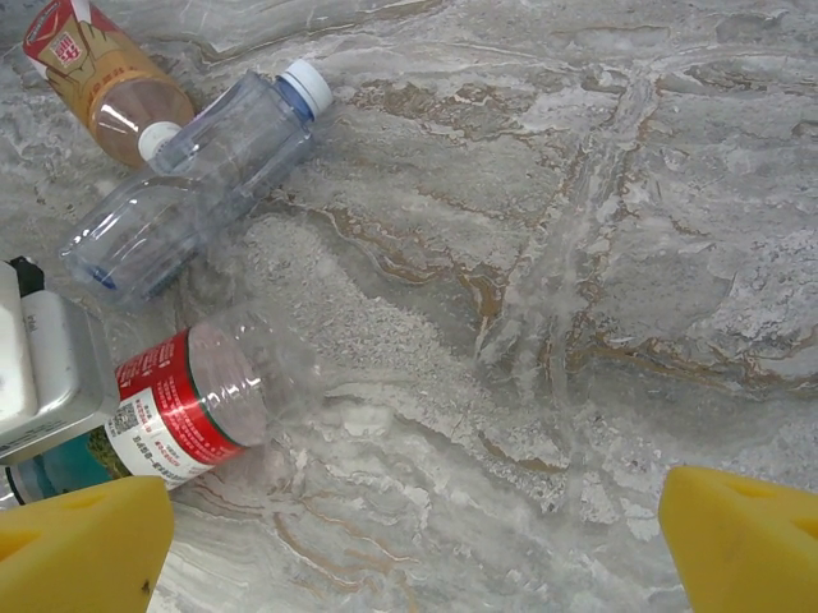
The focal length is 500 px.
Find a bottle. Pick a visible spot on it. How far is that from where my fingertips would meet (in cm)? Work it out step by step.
Where the fingertips would meet: at (416, 495), depth: about 9.3 cm
Bottle: at (132, 107), depth: about 30.7 cm
Forward = object depth - fingertip depth = 30.7 - 9.3 = 21.4 cm
Right of the fingertips: about -17.4 cm
Down from the fingertips: about -15.9 cm
Straight-line distance = sqrt(forward^2 + right^2 + down^2) = sqrt(21.4^2 + (-17.4)^2 + (-15.9)^2) = 31.8 cm
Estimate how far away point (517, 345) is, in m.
0.238
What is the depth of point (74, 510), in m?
0.077
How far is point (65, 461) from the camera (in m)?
0.203
